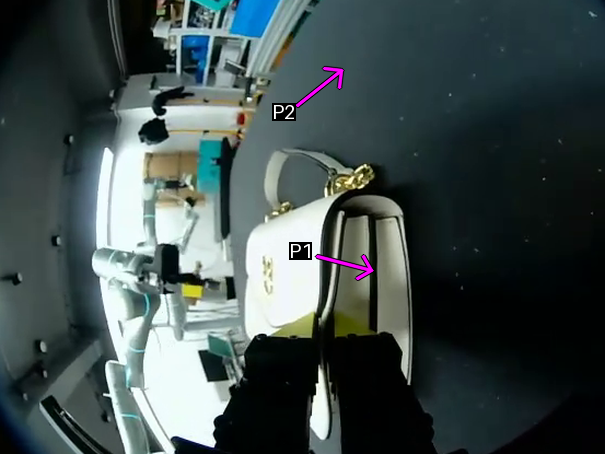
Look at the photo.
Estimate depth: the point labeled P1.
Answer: 0.114 m
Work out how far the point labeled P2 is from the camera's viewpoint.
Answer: 0.166 m
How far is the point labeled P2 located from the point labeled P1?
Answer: 0.166 m
